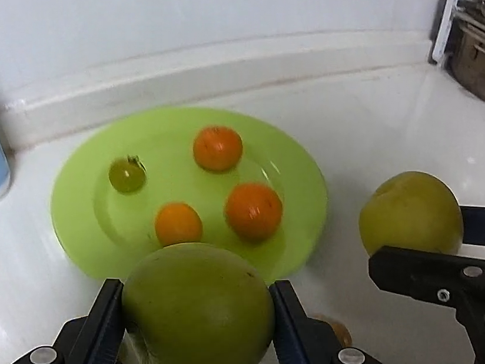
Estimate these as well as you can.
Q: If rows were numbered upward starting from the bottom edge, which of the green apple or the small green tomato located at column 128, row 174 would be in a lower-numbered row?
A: the green apple
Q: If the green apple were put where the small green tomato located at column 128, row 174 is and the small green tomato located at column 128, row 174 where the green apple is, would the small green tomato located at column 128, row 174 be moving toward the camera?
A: yes
